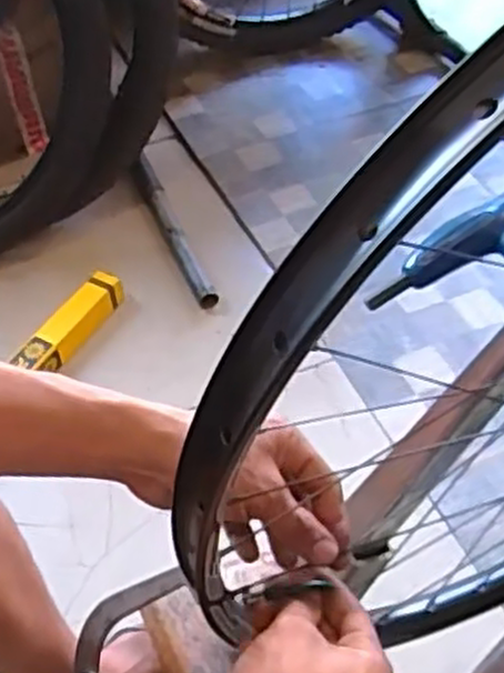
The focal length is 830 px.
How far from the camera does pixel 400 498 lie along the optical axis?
2.267 ft

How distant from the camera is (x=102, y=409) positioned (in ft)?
1.431

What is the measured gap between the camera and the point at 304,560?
0.492 m

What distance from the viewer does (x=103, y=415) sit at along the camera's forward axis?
43.5 cm

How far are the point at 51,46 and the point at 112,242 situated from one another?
34.3cm

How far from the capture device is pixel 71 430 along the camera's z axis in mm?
419

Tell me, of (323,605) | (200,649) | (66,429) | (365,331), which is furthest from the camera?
(365,331)

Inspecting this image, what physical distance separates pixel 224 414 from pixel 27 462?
126 mm

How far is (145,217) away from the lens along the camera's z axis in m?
1.372

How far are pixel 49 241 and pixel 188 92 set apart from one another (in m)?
0.482

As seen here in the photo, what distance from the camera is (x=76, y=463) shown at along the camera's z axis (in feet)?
1.439

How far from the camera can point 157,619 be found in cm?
83.3

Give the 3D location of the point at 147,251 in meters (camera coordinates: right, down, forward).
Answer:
(-0.174, -0.138, 1.340)

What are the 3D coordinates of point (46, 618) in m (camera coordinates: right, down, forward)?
(-0.173, 0.236, 0.681)

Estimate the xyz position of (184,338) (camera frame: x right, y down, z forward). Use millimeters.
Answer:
(-99, 3, 1187)

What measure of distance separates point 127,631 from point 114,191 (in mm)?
762

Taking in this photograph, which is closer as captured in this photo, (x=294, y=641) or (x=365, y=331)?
(x=294, y=641)

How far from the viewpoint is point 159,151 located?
154.0 centimetres

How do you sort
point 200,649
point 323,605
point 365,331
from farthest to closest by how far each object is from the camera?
point 365,331 > point 200,649 > point 323,605

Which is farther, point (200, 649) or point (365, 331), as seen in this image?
point (365, 331)

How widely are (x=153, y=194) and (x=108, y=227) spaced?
0.093 meters

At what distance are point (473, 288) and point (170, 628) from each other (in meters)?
0.712
